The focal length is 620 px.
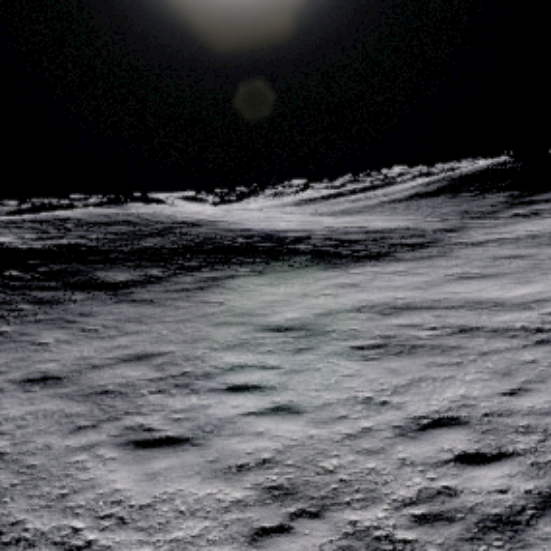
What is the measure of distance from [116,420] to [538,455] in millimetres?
5528

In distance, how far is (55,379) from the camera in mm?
11482

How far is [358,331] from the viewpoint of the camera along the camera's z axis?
41.0 feet

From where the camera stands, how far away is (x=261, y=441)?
26.2 feet

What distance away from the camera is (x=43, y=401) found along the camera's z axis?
10.5 meters

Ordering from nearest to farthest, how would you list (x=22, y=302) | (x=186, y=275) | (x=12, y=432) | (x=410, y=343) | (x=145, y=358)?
(x=12, y=432) → (x=410, y=343) → (x=145, y=358) → (x=22, y=302) → (x=186, y=275)

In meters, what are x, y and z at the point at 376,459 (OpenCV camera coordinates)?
(1.06, 1.87, 7.14)

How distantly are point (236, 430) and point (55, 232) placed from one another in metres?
22.2

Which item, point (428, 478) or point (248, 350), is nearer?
point (428, 478)

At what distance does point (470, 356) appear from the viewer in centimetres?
1014

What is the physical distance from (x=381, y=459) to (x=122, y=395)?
475 cm

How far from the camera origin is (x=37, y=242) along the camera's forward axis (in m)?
25.4

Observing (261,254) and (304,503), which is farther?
(261,254)

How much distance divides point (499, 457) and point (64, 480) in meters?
4.75

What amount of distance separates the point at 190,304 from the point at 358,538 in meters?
11.2

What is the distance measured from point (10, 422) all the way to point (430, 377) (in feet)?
20.3

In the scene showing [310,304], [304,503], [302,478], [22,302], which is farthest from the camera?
[22,302]

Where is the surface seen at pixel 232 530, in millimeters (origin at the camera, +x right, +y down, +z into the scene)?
(-392, 2198, 6090)

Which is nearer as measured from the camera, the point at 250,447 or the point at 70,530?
the point at 70,530

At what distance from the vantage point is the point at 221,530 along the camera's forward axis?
6.12 meters

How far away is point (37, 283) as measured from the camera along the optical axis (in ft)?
65.2

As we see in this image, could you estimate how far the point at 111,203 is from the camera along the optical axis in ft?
179

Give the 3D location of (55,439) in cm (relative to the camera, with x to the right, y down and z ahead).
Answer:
(-297, 212, 885)
